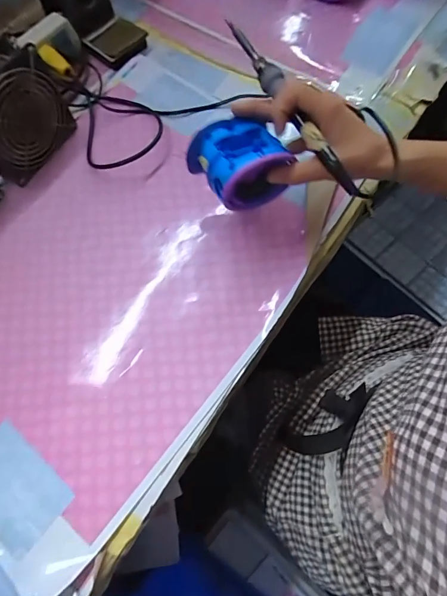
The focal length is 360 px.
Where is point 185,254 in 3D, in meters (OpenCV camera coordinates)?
(-0.045, -0.052, 0.425)

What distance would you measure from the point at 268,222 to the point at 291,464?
328 millimetres

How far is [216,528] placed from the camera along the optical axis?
2.360 feet

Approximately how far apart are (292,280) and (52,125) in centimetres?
36.5

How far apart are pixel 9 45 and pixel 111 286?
28.9 centimetres

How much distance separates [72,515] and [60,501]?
1.8 centimetres

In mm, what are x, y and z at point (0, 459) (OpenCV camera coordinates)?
(-221, 160, 356)

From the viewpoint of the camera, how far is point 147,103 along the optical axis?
19.51 inches

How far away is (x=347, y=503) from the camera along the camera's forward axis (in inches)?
14.56

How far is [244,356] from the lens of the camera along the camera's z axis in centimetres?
37.8

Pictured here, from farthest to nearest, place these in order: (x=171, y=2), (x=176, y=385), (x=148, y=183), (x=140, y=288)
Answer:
(x=171, y=2) > (x=148, y=183) > (x=140, y=288) > (x=176, y=385)

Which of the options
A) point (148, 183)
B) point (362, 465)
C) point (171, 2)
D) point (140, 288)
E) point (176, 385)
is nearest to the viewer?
point (362, 465)

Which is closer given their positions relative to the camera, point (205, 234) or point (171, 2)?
point (205, 234)

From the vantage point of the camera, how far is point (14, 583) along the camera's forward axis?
12.44 inches

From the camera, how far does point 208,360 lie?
1.246ft

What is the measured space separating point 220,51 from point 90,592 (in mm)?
680

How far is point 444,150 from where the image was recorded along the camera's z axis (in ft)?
1.17

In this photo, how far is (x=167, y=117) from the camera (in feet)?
1.63

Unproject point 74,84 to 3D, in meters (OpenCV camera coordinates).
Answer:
(-0.203, -0.291, 0.491)

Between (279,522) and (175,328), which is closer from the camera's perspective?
(175,328)

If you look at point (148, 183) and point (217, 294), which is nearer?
point (217, 294)

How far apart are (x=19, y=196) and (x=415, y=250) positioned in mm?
884

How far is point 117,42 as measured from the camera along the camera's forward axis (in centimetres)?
54.4
